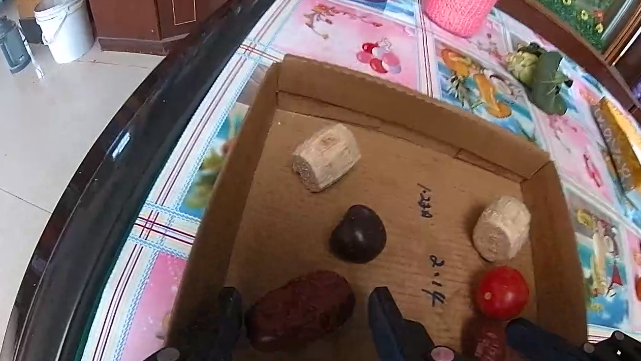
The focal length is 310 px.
<question>In pixel coordinates with the origin at the top-left and y increasing downward, which has the larger y value: the red date or the dark round fruit at x=357, y=234?</question>
<answer>the red date</answer>
<question>In a top-to-bottom list of what's in the photo, would the dark round fruit at x=357, y=234 be placed ahead of the red date?</question>
<answer>yes</answer>
